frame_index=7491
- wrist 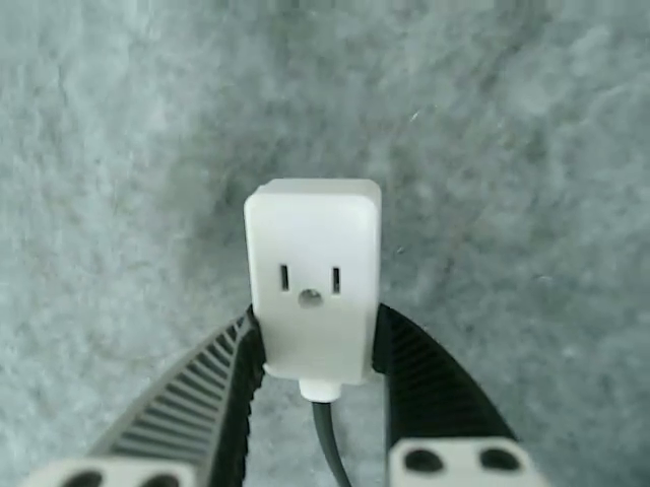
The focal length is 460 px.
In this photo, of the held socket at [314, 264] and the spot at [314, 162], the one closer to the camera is the held socket at [314, 264].
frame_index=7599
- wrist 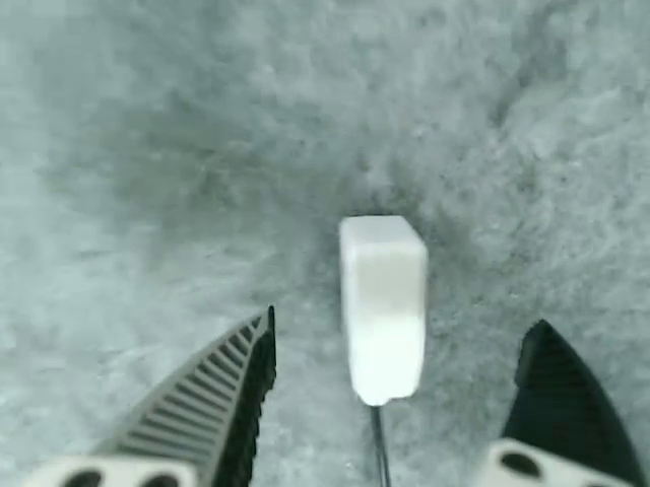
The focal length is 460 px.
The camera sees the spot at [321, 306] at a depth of 155 mm.
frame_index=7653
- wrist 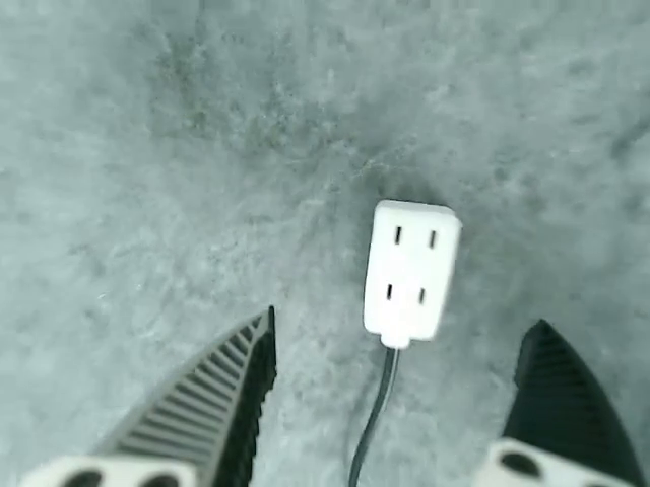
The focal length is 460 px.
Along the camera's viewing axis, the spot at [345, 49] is 165 mm out.
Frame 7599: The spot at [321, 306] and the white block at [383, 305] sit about 37 mm from each other.
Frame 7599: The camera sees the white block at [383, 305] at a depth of 123 mm.
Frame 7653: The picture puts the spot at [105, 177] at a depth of 195 mm.
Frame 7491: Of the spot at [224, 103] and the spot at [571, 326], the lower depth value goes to the spot at [571, 326].
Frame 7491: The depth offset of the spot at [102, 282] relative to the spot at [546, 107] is 63 mm.
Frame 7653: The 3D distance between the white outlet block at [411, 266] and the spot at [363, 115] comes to 59 mm.
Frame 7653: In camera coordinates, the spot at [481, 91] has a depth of 164 mm.
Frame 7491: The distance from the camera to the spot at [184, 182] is 167 mm.
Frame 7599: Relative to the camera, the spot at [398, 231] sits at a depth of 126 mm.
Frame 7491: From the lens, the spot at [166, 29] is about 159 mm away.
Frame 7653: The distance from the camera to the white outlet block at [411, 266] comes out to 166 mm.
